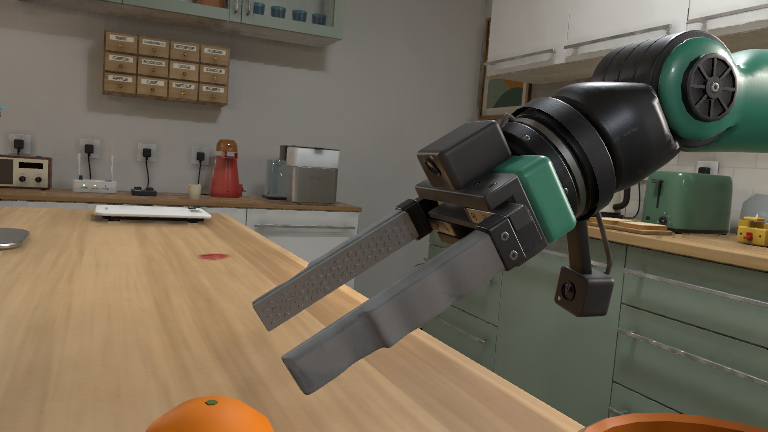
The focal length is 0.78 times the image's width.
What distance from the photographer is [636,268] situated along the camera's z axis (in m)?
1.74

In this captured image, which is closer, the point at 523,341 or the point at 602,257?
the point at 602,257

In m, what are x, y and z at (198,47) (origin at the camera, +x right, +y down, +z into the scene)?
(-0.836, -0.759, 2.708)

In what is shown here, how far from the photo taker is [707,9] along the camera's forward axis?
1.83 m

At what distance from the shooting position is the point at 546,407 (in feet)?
1.30

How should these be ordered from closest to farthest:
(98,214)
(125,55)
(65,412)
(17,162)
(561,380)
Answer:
(65,412) < (98,214) < (561,380) < (17,162) < (125,55)

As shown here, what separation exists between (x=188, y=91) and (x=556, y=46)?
1.61 m

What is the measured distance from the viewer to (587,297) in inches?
13.22

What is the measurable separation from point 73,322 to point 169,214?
28.78 inches

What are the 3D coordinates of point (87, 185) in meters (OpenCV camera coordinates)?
(-1.232, -0.127, 2.497)

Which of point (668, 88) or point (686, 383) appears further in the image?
point (686, 383)

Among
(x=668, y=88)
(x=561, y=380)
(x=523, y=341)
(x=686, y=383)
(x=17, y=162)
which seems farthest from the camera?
(x=17, y=162)

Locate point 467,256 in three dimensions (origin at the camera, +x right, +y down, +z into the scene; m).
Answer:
(0.035, 0.017, 0.251)

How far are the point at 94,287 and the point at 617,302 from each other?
1554 mm

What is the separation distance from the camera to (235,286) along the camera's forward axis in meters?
0.69

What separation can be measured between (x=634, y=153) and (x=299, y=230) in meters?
2.43

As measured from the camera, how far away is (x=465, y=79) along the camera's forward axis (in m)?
3.47

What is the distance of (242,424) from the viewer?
0.27 m

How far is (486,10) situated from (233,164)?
173.3cm

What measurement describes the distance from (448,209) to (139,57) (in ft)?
8.60

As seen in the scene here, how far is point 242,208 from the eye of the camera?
256.3 centimetres

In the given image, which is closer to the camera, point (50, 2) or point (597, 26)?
point (597, 26)

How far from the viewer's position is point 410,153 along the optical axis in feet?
11.08
